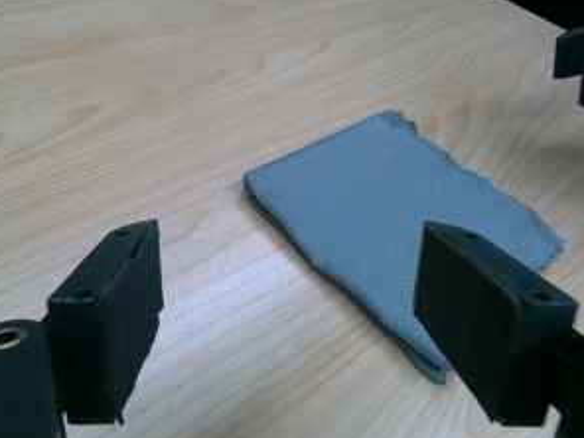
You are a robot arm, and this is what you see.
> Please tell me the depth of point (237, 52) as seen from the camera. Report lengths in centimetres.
28.6 centimeters.
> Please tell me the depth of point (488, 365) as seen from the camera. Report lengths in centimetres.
7.8 centimeters.
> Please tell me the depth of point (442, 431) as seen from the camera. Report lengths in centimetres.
15.4 centimeters.
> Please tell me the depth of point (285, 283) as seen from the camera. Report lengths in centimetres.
17.8 centimeters.
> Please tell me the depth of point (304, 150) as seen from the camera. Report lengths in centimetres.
22.6 centimeters.
